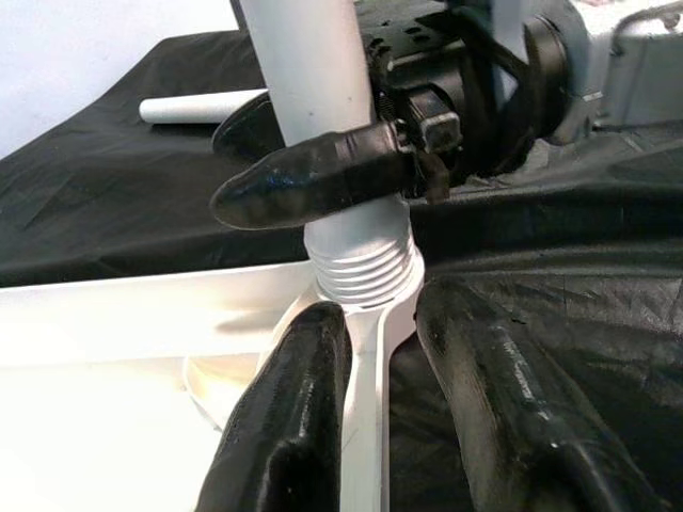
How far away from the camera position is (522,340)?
70mm

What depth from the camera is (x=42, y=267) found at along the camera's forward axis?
300 millimetres

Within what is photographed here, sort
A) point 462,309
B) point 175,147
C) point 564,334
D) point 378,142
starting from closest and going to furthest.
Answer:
1. point 462,309
2. point 378,142
3. point 564,334
4. point 175,147

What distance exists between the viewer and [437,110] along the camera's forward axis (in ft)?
0.442

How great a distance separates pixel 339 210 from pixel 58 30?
0.561 metres

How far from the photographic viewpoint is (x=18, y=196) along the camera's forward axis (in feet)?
1.250

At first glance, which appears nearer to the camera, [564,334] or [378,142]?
[378,142]

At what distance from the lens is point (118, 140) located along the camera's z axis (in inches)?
17.04

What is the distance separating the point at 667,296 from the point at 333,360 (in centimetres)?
20.1

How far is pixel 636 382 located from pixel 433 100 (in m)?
0.147

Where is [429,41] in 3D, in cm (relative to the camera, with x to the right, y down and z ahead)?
(2.9, -7.4, 14.8)

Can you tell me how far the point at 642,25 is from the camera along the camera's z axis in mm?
145

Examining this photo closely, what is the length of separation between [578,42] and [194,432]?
0.226 m

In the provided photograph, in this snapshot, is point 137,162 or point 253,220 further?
point 137,162

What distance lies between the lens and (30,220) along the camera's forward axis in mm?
349

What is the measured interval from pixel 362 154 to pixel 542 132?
0.075 m

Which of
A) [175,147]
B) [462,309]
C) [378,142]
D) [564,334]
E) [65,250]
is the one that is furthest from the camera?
[175,147]

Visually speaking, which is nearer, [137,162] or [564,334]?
[564,334]

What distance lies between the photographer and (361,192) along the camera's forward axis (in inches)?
5.56

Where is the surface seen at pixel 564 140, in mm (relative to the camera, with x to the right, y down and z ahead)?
(86, -46, 170)

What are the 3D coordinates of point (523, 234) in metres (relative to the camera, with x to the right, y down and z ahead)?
(0.101, -0.012, 0.247)

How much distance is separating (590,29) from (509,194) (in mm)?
123

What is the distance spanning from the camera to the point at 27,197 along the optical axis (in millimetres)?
378
